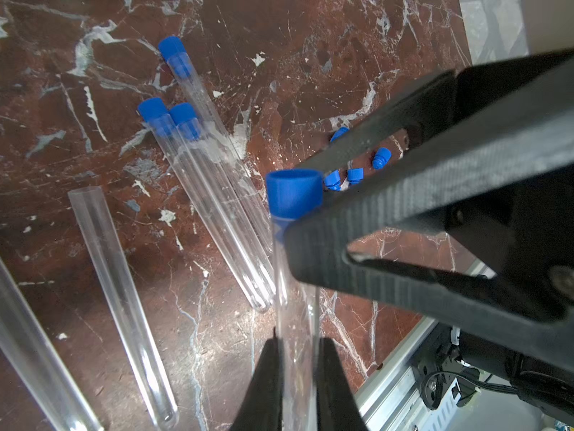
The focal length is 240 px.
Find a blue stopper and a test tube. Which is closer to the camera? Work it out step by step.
Blue stopper: at (295, 186), depth ≈ 6.1 cm
Test tube: at (87, 199), depth ≈ 14.4 cm
Comparison: 6.1 < 14.4
Answer: blue stopper
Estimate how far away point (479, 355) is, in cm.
29.4
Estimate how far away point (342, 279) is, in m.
0.063
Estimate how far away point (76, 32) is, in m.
0.146
